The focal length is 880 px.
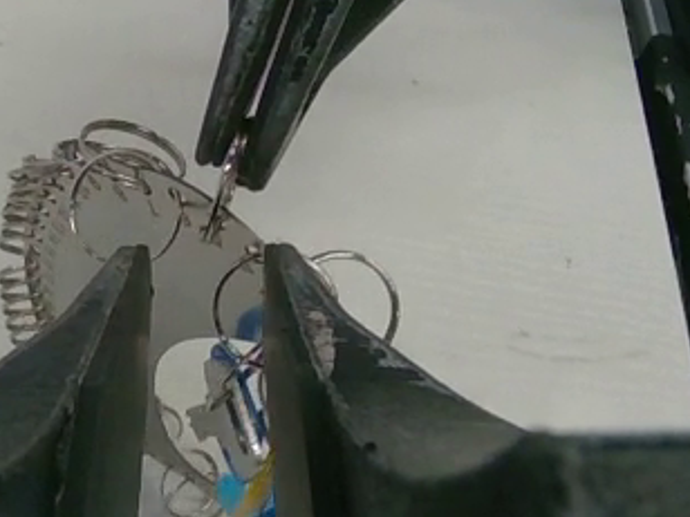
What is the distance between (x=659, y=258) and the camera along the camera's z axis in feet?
1.243

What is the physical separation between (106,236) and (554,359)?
0.218 m

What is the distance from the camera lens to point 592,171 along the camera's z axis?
1.302 feet

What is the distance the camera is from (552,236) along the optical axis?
14.80 inches

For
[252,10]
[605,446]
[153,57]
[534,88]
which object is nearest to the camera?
[605,446]

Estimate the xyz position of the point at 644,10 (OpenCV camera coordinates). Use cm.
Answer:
(15.1, -12.7, 45.4)

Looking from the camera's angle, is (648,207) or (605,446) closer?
(605,446)

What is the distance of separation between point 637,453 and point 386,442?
0.128 ft

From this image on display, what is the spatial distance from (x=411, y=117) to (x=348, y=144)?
34 mm

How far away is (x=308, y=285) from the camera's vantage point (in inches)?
4.86

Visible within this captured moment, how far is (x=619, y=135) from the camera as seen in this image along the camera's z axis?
1.342ft

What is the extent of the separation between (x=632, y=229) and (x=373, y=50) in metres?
0.138

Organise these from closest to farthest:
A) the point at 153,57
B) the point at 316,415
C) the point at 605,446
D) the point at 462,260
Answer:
the point at 605,446
the point at 316,415
the point at 462,260
the point at 153,57

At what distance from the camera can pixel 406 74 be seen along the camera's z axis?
407mm

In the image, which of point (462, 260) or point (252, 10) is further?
point (462, 260)

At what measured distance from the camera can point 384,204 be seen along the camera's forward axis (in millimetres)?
369

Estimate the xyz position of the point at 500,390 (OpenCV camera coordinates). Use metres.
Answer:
(0.055, 0.047, 0.338)

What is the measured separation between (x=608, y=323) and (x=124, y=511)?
0.284 m

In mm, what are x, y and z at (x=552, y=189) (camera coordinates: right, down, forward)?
(87, -31, 388)

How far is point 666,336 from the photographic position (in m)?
0.361

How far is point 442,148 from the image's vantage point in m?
0.389

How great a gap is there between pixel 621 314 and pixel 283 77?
26.1 cm

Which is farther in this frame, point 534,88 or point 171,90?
point 534,88
